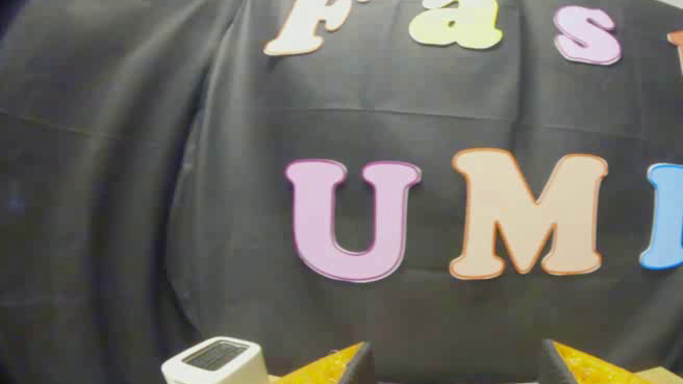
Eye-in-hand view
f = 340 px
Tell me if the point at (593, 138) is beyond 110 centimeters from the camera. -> No.
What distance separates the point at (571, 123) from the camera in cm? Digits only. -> 62.6
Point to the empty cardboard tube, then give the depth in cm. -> Empty cardboard tube not found.
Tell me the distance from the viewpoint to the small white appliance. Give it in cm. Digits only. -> 51.3
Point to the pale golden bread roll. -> No pale golden bread roll in view.
